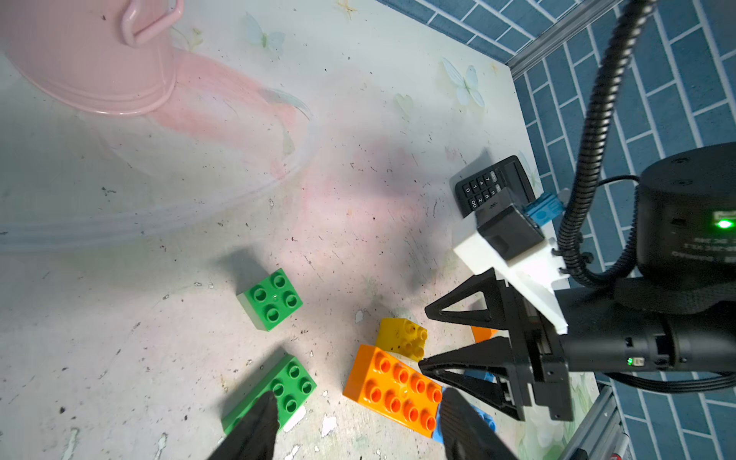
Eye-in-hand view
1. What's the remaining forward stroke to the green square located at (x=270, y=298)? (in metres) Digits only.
0.089
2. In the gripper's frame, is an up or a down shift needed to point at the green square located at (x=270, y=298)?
down
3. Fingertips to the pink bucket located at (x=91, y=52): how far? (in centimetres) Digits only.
22.2
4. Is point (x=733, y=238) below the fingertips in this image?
no
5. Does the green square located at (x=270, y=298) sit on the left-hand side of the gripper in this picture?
yes
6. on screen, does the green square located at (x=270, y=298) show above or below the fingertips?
above
